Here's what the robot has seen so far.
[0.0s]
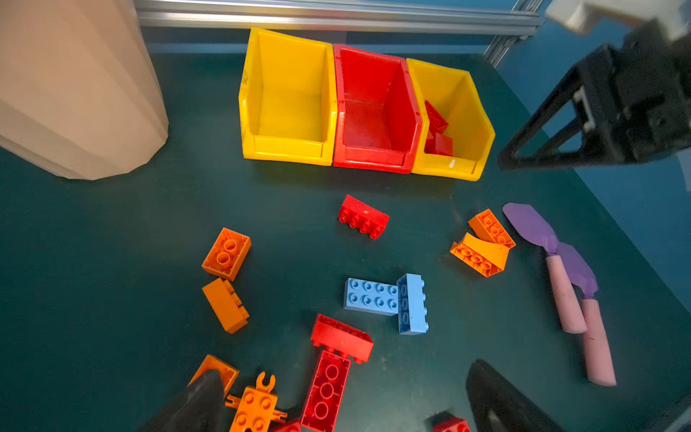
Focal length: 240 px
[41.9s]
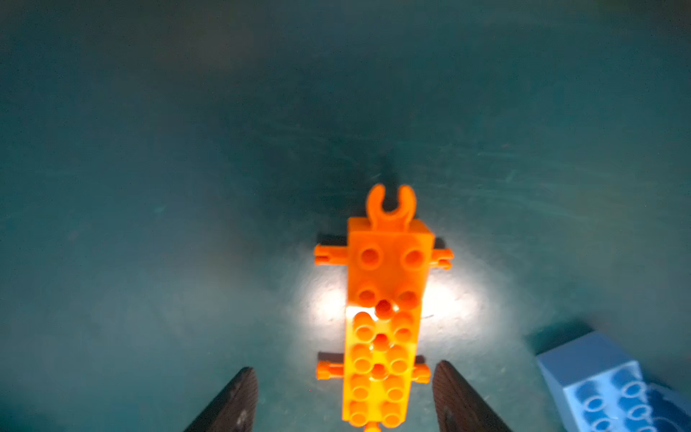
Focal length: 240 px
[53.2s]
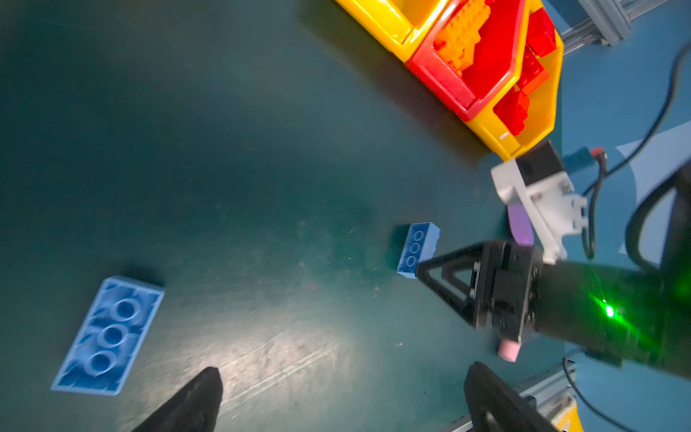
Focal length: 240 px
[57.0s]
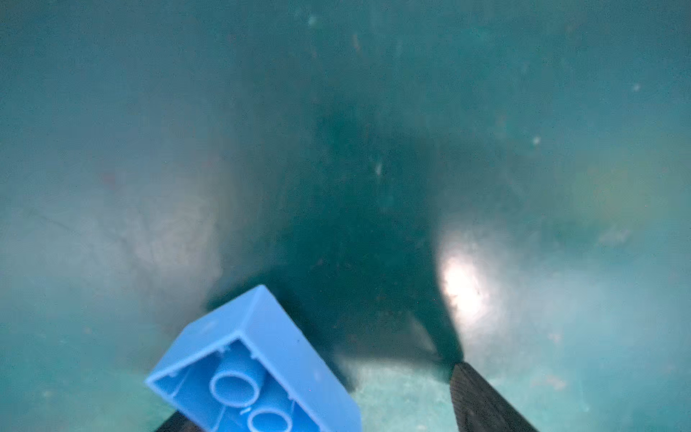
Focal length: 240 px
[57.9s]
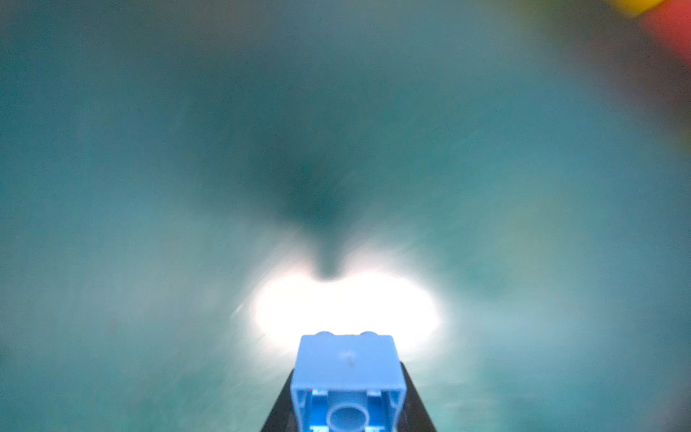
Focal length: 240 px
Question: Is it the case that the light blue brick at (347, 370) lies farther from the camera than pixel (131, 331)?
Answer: no

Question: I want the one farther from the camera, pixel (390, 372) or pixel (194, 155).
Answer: pixel (194, 155)

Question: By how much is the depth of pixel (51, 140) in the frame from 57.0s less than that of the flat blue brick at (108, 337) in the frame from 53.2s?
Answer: 9.2 centimetres

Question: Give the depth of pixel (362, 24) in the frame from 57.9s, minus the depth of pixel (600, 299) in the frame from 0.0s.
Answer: -26.5 centimetres

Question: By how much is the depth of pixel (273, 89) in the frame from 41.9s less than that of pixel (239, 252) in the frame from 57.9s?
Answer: 5.3 centimetres

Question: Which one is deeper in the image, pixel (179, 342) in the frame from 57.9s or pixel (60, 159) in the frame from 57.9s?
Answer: pixel (179, 342) in the frame from 57.9s

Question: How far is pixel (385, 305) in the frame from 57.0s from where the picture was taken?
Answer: approximately 8.4 centimetres

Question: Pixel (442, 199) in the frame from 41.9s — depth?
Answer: approximately 10.5 centimetres

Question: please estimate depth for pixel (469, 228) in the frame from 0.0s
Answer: approximately 38.5 centimetres

